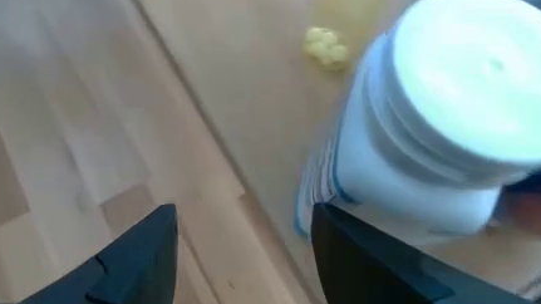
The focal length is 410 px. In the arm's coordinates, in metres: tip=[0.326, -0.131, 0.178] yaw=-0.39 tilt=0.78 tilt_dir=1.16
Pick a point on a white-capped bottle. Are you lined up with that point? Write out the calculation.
White-capped bottle: at (473, 104)
Where the gripper would land if it went straight down: (223, 289)
Error right in the image ≈ 0.029 m
Error up in the image ≈ 0.005 m
Image right, in the arm's axes = (cos(yaw), sin(yaw)) = (cos(-0.39), sin(-0.39)) = (0.925, -0.380)
Image up, in the arm's axes = (-sin(yaw), cos(yaw)) = (0.380, 0.925)
Move = error right · image right + error up · image up = 0.029 · (0.925, -0.380) + 0.005 · (0.380, 0.925) = (0.029, -0.006) m
Target = tip + move = (0.326, -0.131) + (0.029, -0.006) = (0.355, -0.137) m
Distance to move = √(0.029² + (-0.006)²) = 0.030 m
Lined up (within 0.02 m)? 0.030 ≥ 0.02, so no
